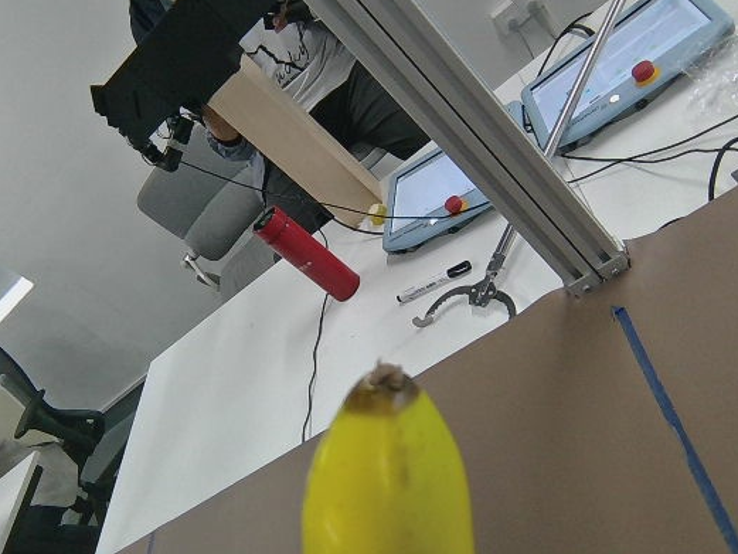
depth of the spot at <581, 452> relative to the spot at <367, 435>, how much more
about 464 mm

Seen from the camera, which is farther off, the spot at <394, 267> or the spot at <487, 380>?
the spot at <394, 267>

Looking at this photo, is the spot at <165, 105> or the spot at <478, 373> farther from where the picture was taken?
the spot at <165, 105>

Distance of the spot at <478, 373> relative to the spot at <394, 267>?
about 468 mm

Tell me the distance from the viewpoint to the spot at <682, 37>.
about 964 mm

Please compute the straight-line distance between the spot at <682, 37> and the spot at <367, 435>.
about 1012 mm

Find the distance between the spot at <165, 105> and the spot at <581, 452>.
about 960 mm

